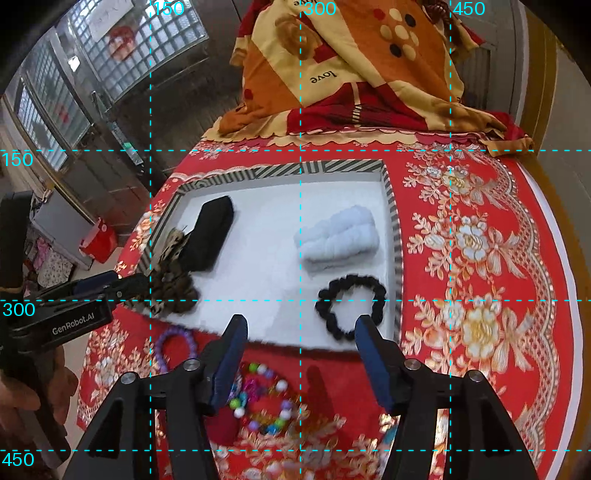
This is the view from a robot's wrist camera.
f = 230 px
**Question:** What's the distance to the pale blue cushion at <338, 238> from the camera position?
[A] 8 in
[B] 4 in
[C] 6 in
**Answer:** A

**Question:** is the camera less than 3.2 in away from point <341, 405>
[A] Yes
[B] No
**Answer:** B

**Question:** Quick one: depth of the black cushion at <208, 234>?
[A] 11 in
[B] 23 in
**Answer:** A

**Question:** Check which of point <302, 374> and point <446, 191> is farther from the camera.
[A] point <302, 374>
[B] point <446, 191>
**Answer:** B

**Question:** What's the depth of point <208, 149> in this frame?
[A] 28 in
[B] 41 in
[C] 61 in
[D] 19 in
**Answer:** D

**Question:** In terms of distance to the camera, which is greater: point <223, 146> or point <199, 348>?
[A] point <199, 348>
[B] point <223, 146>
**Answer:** B

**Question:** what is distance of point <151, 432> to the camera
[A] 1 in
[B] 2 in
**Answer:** B

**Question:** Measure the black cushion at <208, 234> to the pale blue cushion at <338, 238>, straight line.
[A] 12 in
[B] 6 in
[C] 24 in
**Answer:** B

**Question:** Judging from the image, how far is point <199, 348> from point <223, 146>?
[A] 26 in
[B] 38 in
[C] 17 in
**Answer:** C

